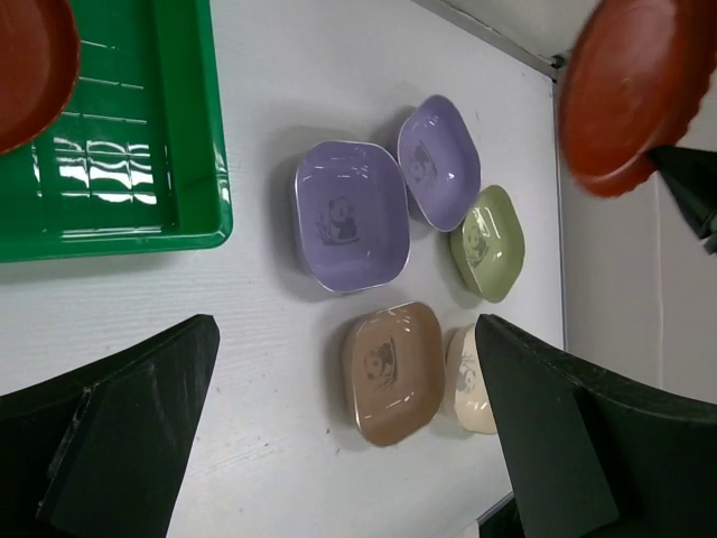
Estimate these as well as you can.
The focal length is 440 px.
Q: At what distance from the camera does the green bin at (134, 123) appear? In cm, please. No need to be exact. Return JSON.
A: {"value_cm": 32}
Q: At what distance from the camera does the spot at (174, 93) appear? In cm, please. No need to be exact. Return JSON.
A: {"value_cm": 32}
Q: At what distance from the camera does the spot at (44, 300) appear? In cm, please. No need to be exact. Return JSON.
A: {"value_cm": 28}
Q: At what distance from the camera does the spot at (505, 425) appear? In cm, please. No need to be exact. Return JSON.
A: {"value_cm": 12}
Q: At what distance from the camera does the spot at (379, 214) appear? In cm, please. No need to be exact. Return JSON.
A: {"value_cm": 48}
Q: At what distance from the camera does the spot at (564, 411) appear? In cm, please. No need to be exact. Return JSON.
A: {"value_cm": 9}
